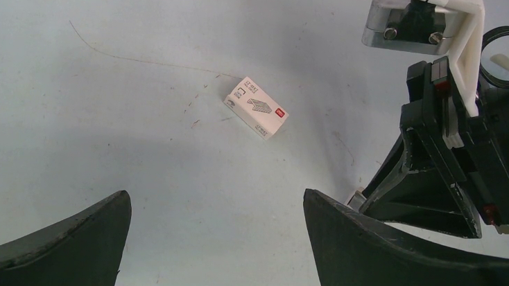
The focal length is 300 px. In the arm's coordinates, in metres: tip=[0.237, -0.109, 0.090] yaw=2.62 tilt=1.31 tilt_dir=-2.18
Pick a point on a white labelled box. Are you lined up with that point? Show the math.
White labelled box: at (256, 107)
Spot straight below the gripper: (181, 230)
Error right in the image ≈ 0.059 m
Error up in the image ≈ 0.109 m
Image right, in the arm's axes = (cos(yaw), sin(yaw)) = (cos(2.62), sin(2.62)) = (-0.867, 0.498)
Image up, in the arm's axes = (-sin(yaw), cos(yaw)) = (-0.498, -0.867)
Move = error right × image right + error up × image up = 0.059 × (-0.867, 0.498) + 0.109 × (-0.498, -0.867) = (-0.105, -0.065) m
Target = tip + move = (0.237, -0.109) + (-0.105, -0.065) = (0.132, -0.174) m
Length of the move = √((-0.105)² + (-0.065)²) = 0.123 m
Lined up (within 0.02 m)? 0.123 ≥ 0.02, so no
